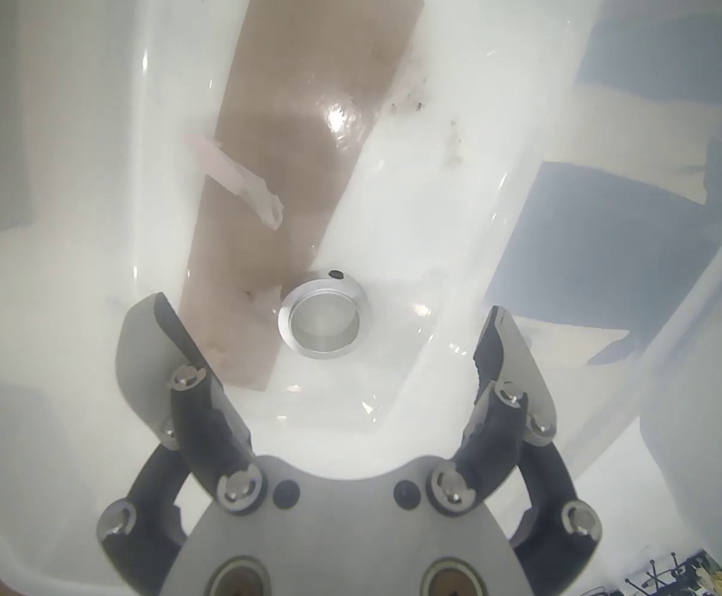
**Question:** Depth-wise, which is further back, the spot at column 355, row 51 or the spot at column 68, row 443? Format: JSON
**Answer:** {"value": "spot at column 68, row 443"}

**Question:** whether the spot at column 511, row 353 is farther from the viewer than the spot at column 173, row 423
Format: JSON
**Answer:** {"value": true}

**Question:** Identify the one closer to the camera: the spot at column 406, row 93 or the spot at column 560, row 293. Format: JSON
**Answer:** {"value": "spot at column 406, row 93"}

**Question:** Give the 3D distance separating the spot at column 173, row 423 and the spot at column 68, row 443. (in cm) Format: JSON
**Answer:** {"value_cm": 21.2}

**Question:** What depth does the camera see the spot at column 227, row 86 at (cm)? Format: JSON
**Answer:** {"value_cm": 10.9}

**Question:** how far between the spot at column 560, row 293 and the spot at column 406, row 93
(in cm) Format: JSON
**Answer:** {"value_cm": 14.5}

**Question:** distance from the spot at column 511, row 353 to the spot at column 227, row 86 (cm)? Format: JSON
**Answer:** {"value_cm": 14.9}

